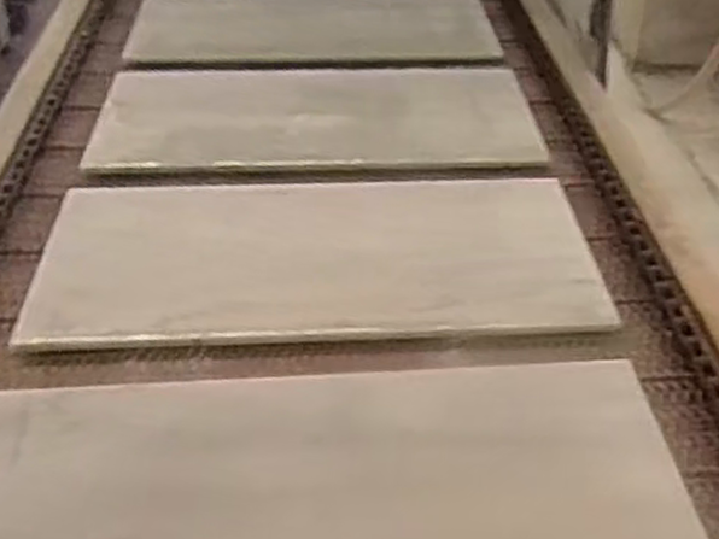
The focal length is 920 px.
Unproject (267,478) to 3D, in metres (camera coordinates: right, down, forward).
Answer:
(-0.077, 0.175, 0.764)

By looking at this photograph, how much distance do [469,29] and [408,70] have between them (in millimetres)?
167

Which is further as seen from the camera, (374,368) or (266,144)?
(266,144)

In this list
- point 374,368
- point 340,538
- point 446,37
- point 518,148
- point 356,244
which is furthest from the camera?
point 446,37

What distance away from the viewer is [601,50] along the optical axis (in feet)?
4.546

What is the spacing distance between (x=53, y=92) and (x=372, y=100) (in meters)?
0.440

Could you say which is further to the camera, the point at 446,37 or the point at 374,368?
the point at 446,37

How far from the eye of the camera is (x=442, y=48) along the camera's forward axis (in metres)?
1.453

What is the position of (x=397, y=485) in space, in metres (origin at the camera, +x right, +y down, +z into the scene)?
(0.032, 0.183, 0.770)

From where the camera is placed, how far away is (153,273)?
0.921 metres

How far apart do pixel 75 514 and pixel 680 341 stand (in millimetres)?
582

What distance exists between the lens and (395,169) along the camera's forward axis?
1.158 meters

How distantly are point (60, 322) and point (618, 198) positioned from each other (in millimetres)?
660

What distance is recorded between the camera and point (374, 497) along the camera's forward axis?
761 mm

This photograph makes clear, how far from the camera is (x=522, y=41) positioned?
1.512 m

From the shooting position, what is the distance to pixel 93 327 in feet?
2.947

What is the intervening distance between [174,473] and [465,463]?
0.807ft

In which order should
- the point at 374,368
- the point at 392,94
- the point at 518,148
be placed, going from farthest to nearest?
1. the point at 392,94
2. the point at 518,148
3. the point at 374,368

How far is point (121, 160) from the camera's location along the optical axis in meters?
1.167

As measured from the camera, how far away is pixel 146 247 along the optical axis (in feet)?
3.058

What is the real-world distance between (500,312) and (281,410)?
0.255 meters

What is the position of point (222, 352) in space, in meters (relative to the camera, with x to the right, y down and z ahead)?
(-0.130, 0.080, 0.879)

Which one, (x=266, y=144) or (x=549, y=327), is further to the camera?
(x=266, y=144)
